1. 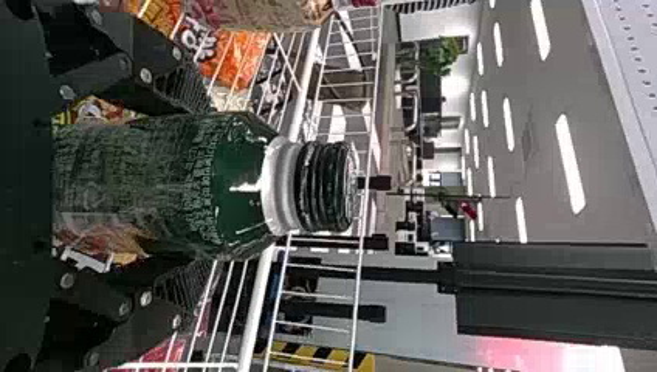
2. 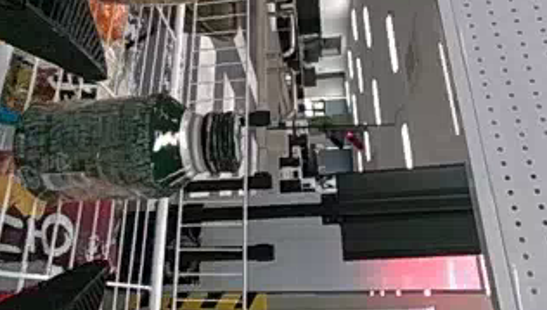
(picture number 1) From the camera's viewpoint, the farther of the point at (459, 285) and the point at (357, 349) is the point at (357, 349).
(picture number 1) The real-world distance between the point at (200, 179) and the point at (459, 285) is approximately 45.8 in.
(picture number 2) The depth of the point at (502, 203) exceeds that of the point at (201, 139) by 6.8 in.
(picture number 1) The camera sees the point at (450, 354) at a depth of 68.0 in.
